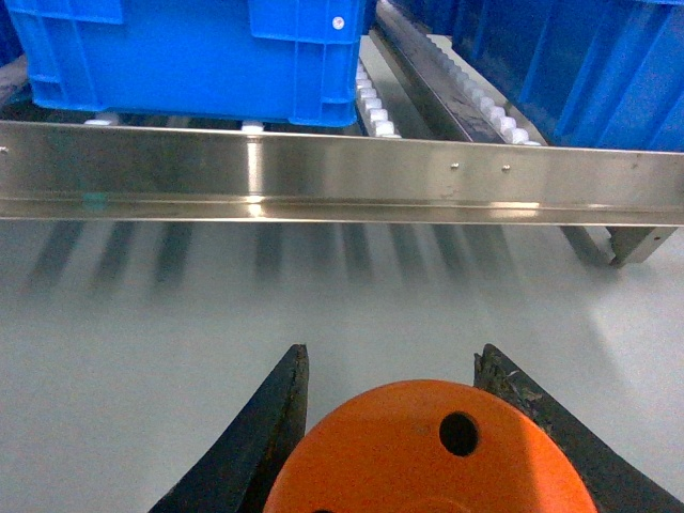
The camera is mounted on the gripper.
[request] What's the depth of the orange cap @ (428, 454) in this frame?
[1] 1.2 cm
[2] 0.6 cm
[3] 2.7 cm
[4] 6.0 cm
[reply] [4] 6.0 cm
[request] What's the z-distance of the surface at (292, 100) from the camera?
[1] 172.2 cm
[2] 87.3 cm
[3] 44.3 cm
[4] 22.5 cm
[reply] [3] 44.3 cm
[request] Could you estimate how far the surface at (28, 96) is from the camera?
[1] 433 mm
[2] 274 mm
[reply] [1] 433 mm
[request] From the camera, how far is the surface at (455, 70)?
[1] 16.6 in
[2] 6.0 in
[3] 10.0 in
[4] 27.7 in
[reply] [4] 27.7 in
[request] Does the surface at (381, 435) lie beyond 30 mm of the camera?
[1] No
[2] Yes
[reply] [2] Yes
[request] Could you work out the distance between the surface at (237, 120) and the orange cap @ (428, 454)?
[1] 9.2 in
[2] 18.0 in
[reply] [2] 18.0 in
